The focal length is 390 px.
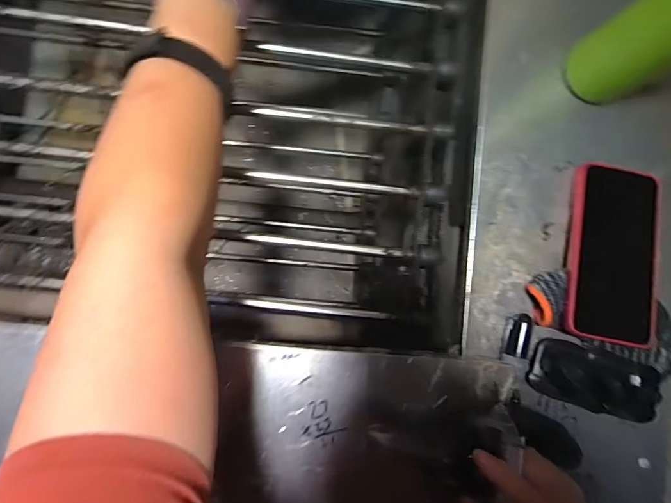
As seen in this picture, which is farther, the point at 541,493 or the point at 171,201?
the point at 541,493

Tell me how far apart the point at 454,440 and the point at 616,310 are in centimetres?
31.9

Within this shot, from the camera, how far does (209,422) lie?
7.25 inches

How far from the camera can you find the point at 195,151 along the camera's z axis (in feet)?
0.737

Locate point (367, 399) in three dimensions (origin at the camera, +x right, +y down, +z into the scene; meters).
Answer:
(0.027, 0.133, 0.359)

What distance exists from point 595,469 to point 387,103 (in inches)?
21.90

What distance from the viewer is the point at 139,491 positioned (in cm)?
14.2

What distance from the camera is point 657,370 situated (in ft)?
1.259

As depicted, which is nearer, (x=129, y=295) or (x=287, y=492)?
(x=129, y=295)

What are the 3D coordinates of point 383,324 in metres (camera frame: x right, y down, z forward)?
(0.055, 0.087, 0.475)

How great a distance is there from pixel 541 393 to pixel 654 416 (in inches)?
3.79

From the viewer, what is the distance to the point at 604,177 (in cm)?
51.7

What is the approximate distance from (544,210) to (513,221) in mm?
33

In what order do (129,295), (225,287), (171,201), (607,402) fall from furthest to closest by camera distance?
1. (225,287)
2. (607,402)
3. (171,201)
4. (129,295)

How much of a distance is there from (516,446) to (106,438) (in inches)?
11.79

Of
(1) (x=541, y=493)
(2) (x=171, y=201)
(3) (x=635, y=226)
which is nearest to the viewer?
(2) (x=171, y=201)

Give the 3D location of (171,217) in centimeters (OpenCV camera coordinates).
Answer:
(-8.4, -1.7, 19.3)

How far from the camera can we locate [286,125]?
3.567 ft

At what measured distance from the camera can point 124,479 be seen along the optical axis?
0.140 meters

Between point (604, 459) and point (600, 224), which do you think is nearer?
point (604, 459)

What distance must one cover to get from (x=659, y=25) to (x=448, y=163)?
0.178 meters

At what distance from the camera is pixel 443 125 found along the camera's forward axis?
41.6 cm

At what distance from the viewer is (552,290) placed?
0.371m
